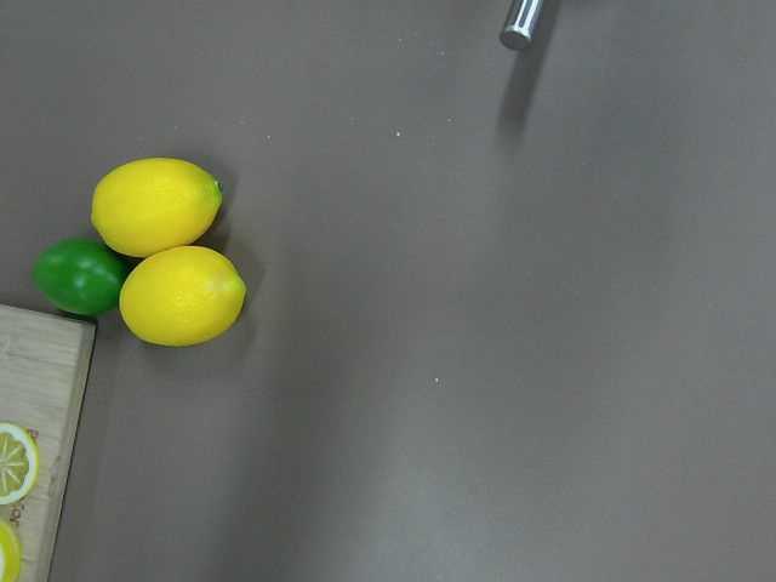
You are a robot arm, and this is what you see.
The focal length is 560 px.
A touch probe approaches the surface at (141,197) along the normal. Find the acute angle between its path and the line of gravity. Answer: 12°.
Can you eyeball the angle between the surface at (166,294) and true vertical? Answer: 84°.
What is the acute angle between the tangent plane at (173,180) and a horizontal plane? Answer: 32°.
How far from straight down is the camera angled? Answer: 11°.
